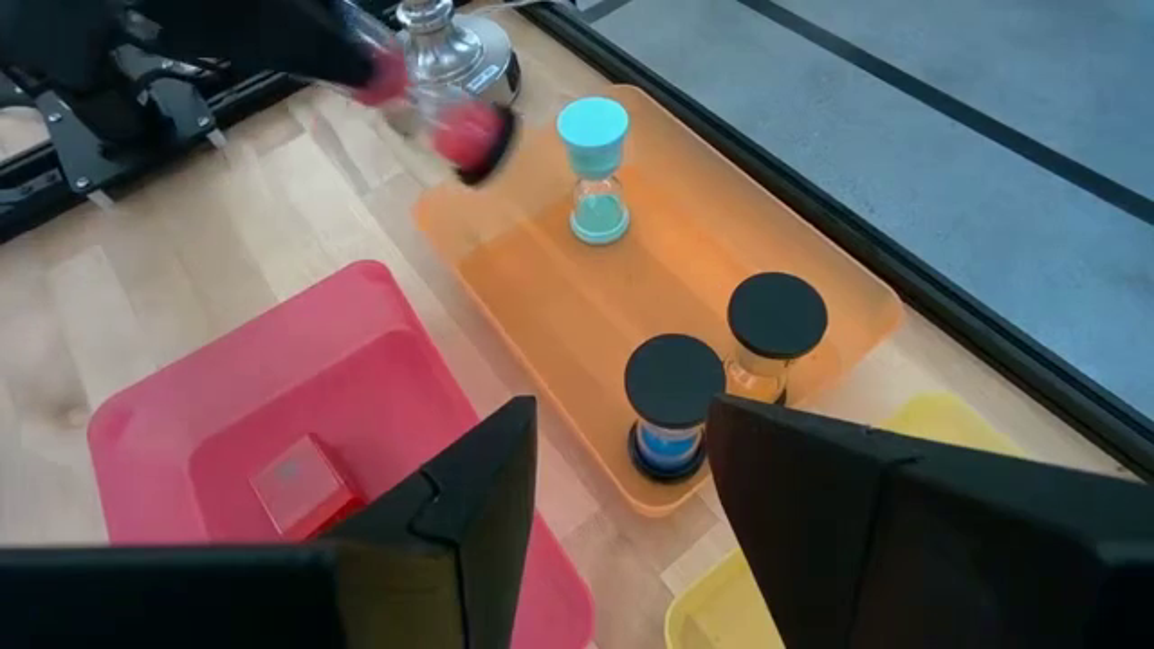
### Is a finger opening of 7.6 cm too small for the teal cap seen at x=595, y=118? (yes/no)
No.

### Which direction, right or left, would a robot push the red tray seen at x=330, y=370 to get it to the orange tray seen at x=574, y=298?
Right.

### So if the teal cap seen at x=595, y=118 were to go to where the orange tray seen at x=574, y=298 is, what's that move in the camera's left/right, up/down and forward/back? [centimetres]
1.4 cm left, then 11.0 cm down, then 5.1 cm forward.

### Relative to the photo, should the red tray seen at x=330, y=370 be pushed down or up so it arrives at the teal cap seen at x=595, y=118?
Up.

